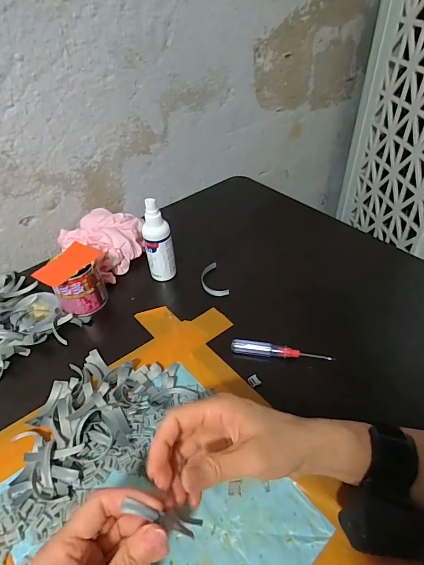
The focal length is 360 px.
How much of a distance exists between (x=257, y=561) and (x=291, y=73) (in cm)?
82.1

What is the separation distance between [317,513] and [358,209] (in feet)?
2.519

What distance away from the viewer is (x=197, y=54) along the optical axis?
595 mm

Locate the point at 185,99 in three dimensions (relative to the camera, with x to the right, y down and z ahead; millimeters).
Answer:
(-46, -318, 618)

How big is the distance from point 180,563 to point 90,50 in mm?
601

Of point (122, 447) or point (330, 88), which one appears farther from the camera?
point (330, 88)

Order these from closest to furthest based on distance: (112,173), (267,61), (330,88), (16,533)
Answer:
1. (16,533)
2. (112,173)
3. (267,61)
4. (330,88)

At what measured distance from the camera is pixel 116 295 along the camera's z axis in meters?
0.550

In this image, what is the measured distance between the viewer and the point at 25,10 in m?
0.424

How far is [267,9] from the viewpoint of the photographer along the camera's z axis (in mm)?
644

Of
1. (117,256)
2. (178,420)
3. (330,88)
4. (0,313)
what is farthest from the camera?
(330,88)

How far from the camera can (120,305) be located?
1.791 feet

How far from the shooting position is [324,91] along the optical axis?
85.7 cm

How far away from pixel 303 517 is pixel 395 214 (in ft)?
2.141

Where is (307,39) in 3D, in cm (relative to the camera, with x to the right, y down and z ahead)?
(19.6, -49.9, 73.0)

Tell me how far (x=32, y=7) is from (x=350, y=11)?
0.676 m

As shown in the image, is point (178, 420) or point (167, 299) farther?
point (167, 299)

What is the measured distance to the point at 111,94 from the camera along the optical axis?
21.10 inches

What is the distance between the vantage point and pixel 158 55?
55.6 centimetres

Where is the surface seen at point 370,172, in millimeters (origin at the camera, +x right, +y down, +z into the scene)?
(370, -257, 831)

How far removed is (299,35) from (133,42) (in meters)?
0.376

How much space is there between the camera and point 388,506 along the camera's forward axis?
27.7cm

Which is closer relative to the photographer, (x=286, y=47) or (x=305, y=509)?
(x=305, y=509)
